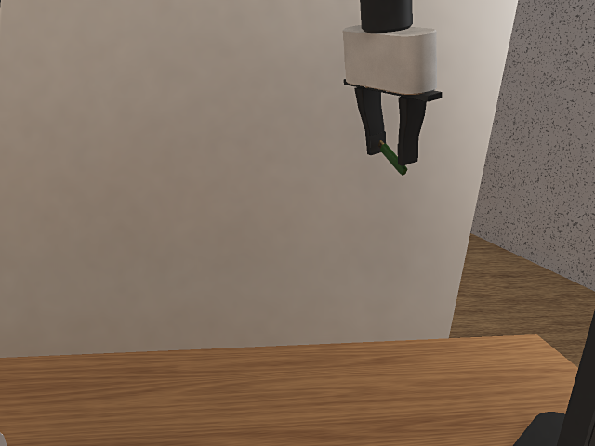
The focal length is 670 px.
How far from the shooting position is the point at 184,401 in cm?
60.0

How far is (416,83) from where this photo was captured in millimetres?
617

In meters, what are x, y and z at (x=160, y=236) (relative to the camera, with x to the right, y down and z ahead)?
(-0.175, 0.017, 0.845)

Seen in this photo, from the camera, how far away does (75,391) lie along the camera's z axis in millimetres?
595

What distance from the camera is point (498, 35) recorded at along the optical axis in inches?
34.81

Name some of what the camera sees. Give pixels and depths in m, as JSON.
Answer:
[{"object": "plug", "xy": [391, 158], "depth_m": 0.696}]

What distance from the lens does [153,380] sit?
62.6 centimetres

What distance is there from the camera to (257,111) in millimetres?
826

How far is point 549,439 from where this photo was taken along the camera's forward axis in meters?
0.593

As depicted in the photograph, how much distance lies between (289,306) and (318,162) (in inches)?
8.23

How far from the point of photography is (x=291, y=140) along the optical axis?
85.2cm

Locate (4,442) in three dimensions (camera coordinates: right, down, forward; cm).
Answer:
(-15.8, 11.8, 35.4)
